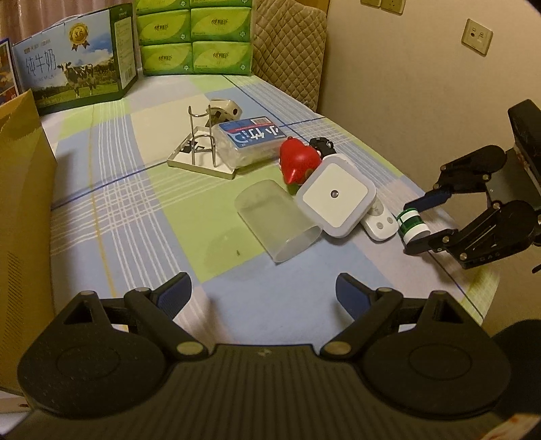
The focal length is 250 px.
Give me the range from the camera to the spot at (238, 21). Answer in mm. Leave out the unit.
406
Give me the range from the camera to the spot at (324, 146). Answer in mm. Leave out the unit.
309
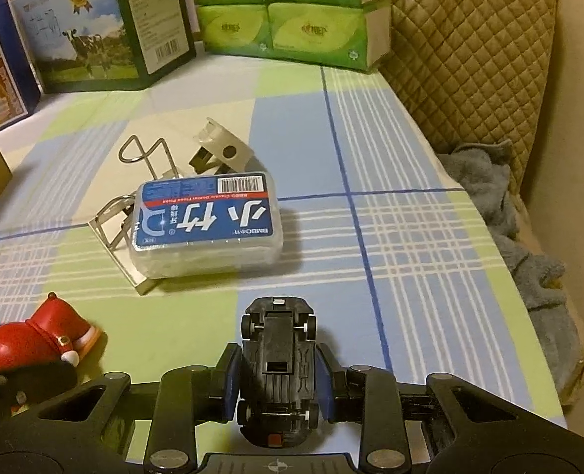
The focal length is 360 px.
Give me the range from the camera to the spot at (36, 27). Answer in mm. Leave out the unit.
409
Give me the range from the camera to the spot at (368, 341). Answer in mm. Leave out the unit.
180
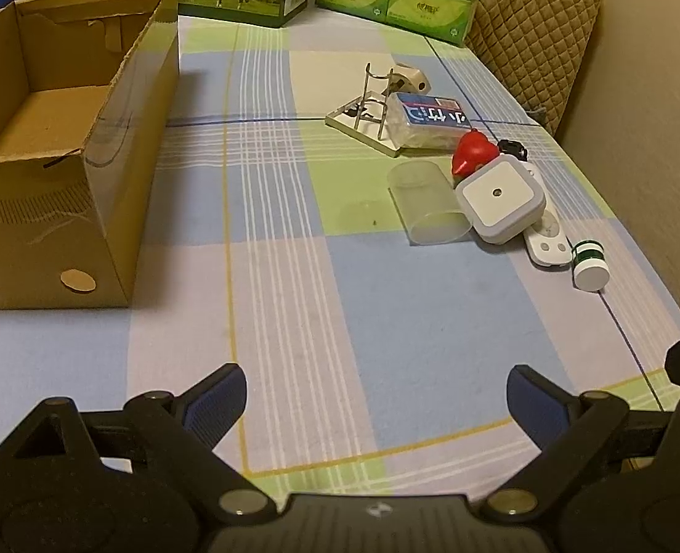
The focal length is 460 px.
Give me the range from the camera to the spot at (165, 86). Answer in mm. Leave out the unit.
409
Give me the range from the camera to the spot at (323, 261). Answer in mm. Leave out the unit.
339
